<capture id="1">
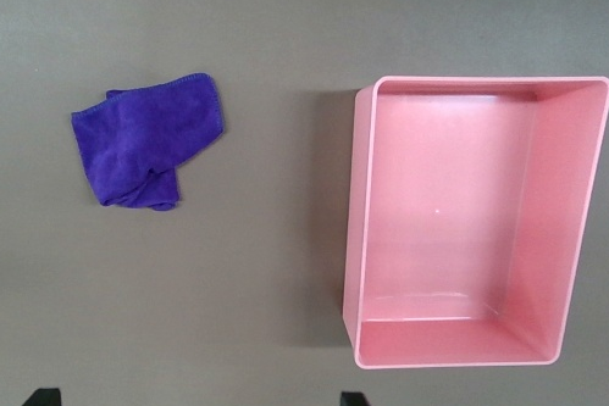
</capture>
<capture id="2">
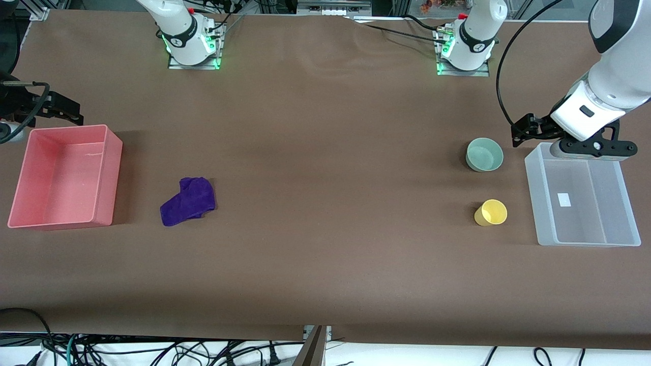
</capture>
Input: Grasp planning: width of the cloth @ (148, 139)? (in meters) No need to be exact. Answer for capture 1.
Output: Roughly 0.17 m
